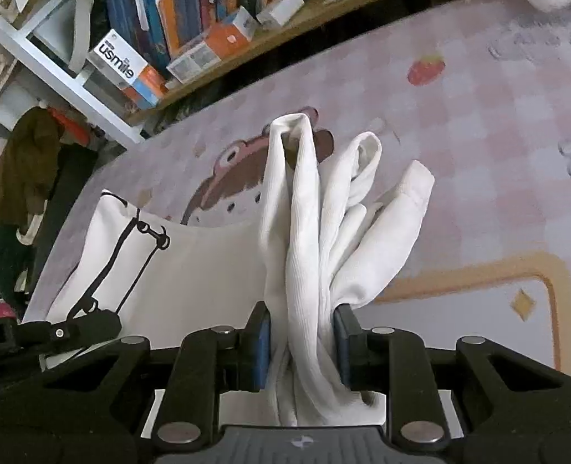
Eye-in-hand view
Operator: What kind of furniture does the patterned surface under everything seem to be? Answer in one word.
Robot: Table
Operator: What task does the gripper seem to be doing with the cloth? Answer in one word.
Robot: Folding
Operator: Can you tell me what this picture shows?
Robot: A black gripper is pinching up a bunched white cloth with dark trim over a pinkish surface patterned with small flower or star shapes.
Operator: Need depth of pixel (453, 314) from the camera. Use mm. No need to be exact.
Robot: It's roughly 211 millimeters from the lens.
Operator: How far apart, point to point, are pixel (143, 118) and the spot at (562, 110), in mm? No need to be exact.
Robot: I get 654 millimeters.
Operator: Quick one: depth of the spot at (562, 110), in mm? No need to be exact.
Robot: Somewhere near 223 millimeters.
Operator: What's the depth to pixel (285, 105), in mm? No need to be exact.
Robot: Around 449 millimeters.
